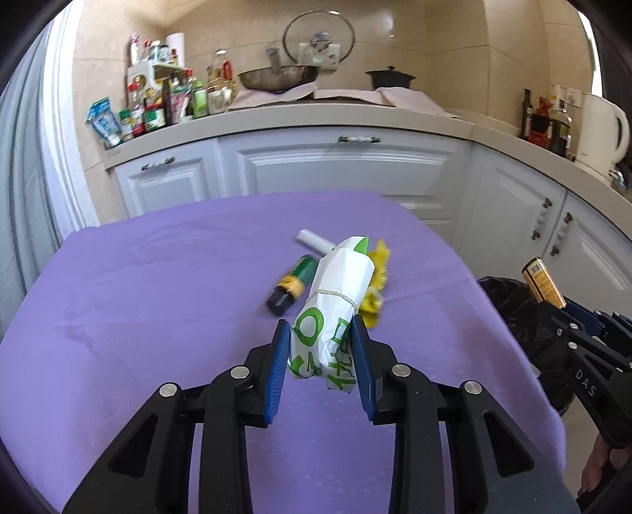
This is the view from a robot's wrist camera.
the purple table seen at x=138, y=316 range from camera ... 204 mm
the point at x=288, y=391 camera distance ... 157 mm
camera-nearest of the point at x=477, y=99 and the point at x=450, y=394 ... the point at x=450, y=394
